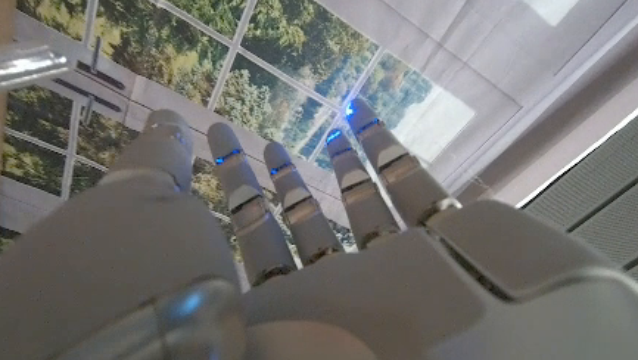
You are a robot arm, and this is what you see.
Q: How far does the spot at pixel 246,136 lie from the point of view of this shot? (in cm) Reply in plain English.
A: The spot at pixel 246,136 lies at roughly 59.4 cm from the camera.
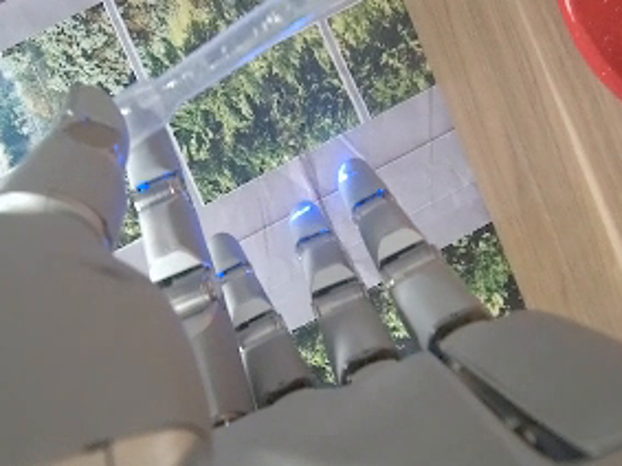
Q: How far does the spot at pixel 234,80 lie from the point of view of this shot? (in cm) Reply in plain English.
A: The spot at pixel 234,80 lies at roughly 53.5 cm from the camera.
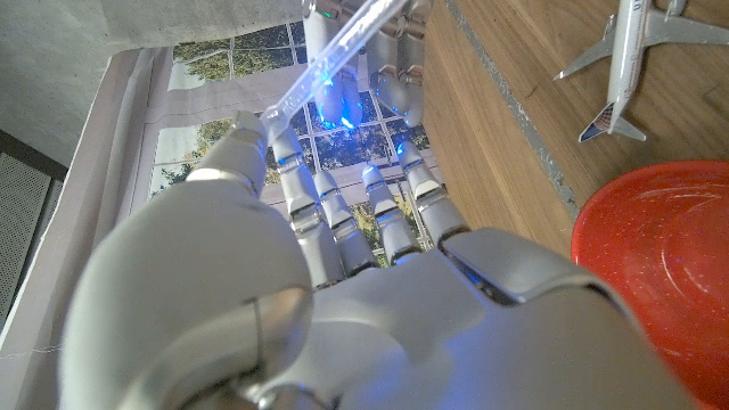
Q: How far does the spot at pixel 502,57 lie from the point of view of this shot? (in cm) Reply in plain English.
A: The spot at pixel 502,57 lies at roughly 37.2 cm from the camera.
